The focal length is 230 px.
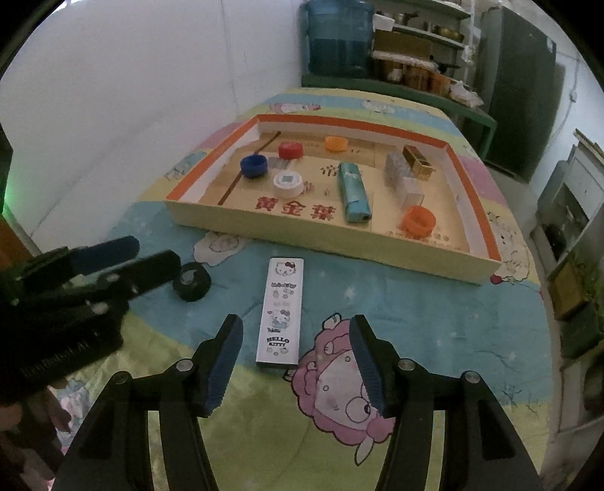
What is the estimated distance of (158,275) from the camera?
0.376 feet

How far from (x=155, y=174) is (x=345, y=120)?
0.939ft

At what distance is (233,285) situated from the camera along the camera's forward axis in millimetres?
168

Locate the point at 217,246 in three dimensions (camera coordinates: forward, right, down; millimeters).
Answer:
(192, -69, -11)

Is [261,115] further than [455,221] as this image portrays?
Yes

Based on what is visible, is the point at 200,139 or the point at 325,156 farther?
the point at 200,139

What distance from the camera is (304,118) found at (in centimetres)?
30.5

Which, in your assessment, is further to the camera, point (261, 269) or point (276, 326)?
point (261, 269)

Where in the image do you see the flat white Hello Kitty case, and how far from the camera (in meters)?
[280, 310], 0.145 meters

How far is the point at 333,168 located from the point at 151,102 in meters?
0.268

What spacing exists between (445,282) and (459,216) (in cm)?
9.8

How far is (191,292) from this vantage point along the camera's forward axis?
156mm

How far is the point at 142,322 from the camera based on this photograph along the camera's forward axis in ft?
0.487

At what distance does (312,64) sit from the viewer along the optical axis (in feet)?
2.290

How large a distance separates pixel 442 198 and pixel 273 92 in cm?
57.1

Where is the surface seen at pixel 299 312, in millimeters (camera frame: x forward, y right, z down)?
(144, 1, 34)

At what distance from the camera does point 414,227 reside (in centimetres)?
18.6

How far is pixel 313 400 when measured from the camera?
0.118 meters
